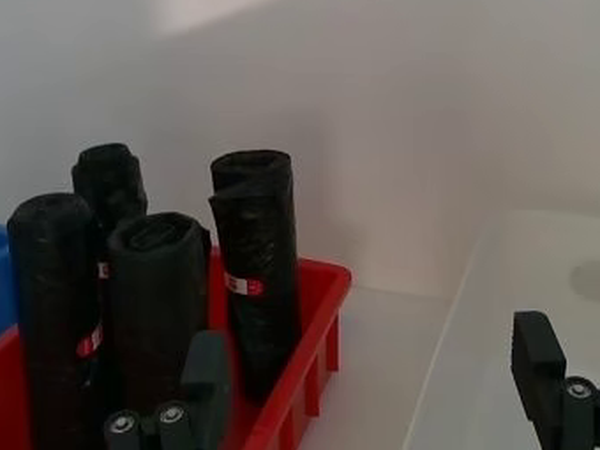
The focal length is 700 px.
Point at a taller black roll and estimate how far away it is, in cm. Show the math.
Location: (159, 249)
Endpoints: (112, 313), (205, 313)
Size in pixels = 205 − 112 = 93 px
Actual size ≈ 4.3 cm
Distance = focal length × actual size / size in pixels = 700 × 4.3 / 93 = 32.4 cm
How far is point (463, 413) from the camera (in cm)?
40.4
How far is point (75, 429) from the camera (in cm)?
35.7
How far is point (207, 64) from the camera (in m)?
0.566
